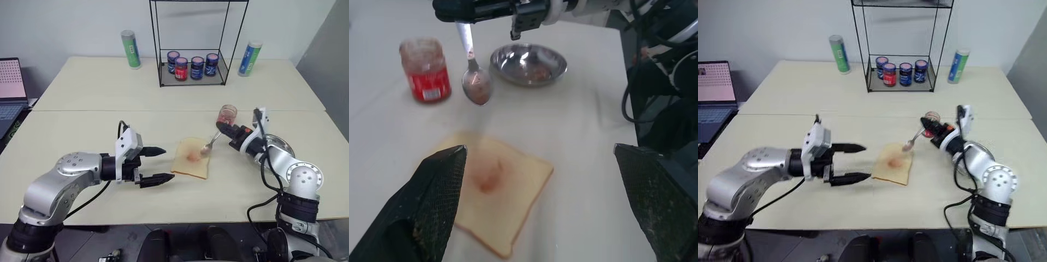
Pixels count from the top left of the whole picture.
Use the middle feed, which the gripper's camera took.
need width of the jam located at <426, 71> 55 millimetres
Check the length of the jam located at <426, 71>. 89 millimetres
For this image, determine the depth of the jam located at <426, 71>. 291 millimetres
